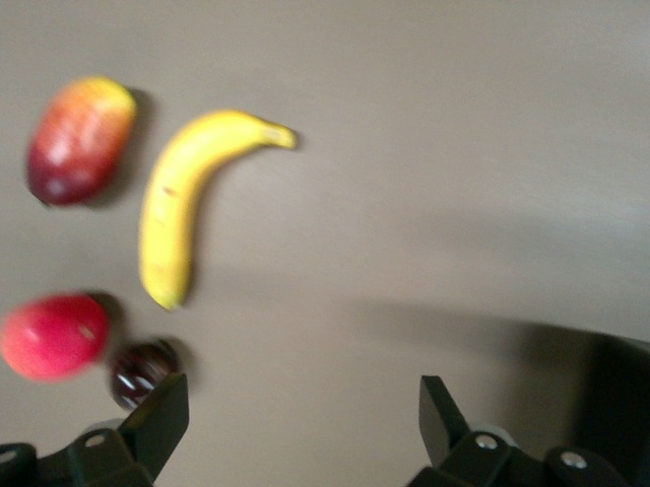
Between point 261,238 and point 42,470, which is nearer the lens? point 42,470
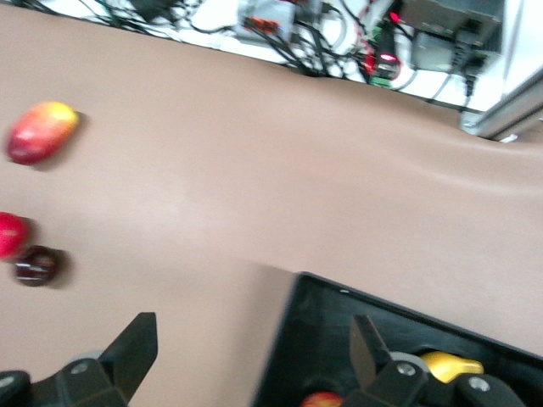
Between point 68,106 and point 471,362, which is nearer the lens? point 471,362
